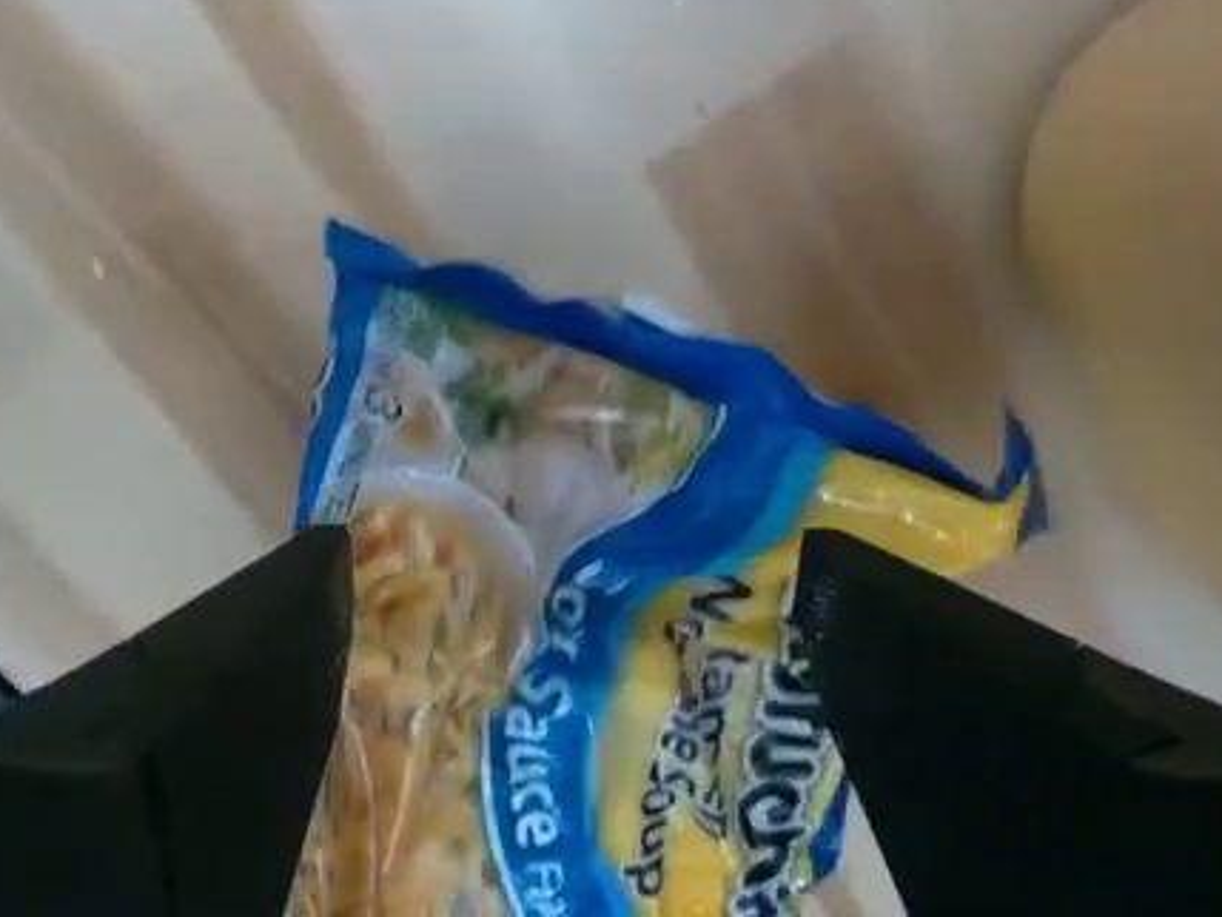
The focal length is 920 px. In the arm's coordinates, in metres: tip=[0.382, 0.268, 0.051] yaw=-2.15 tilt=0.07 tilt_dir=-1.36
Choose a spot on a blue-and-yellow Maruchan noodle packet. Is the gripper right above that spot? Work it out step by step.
Blue-and-yellow Maruchan noodle packet: at (579, 465)
Going straight down, the gripper lands at: (584, 556)
Gap right in the image ≈ 0.001 m
Gap up in the image ≈ 0.010 m
Image right, in the arm's axes = (cos(yaw), sin(yaw)) = (cos(-2.15), sin(-2.15)) = (-0.547, -0.837)
Image up, in the arm's axes = (-sin(yaw), cos(yaw)) = (0.837, -0.547)
Move = gap right · image right + gap up · image up = 0.001 · (-0.547, -0.837) + 0.010 · (0.837, -0.547) = (0.008, -0.006) m
Goal = tip + move = (0.382, 0.268) + (0.008, -0.006) = (0.390, 0.262) m
Distance to move = √(0.008² + (-0.006)²) = 0.010 m
Lined up (within 0.02 m)? 0.010 < 0.02, so yes
